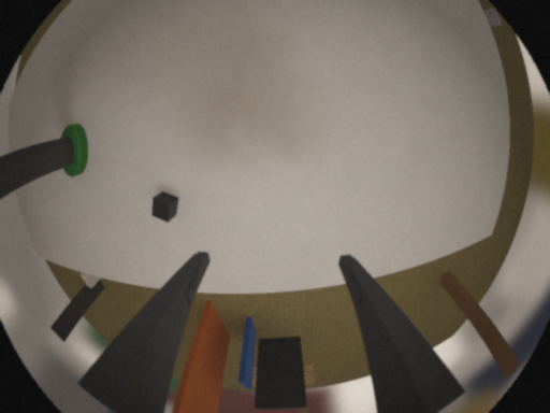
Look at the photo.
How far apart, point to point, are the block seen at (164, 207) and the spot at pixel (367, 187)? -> Roughly 238 mm.
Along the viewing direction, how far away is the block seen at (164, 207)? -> The depth is 183 mm.
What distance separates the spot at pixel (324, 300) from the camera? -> The camera is 1258 mm from the spot at pixel (324, 300).
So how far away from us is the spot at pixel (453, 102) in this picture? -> About 149 mm from the camera.
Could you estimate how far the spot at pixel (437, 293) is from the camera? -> Looks like 1366 mm.
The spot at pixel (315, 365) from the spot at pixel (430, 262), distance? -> Close to 1979 mm.
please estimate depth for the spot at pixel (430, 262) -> 1170 mm.
